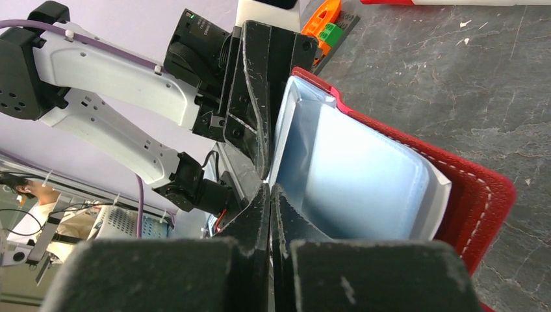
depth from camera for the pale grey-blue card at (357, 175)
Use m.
About 0.12 m from the camera.
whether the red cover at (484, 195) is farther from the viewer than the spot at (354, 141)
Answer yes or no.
no
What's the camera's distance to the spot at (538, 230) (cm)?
Its depth is about 18 cm.
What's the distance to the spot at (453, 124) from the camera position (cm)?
Depth: 25 cm.
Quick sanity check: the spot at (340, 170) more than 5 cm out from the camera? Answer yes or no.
yes
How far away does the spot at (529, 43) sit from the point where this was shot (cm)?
It's roughly 23 cm from the lens.
